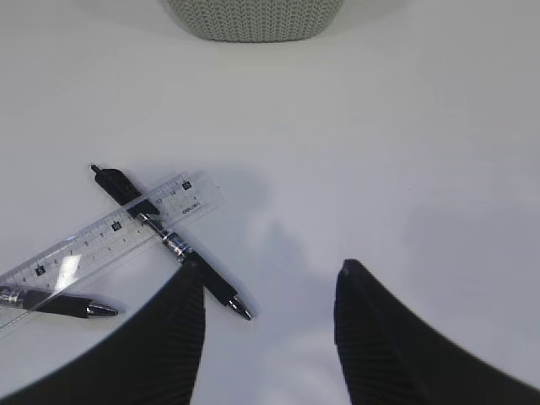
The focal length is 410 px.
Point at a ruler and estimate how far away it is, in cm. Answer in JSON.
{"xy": [186, 196], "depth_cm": 27.1}
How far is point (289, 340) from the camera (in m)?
0.246
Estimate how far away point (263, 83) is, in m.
0.314
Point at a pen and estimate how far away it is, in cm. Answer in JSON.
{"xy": [13, 297], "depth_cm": 24.4}
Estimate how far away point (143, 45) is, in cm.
32.8
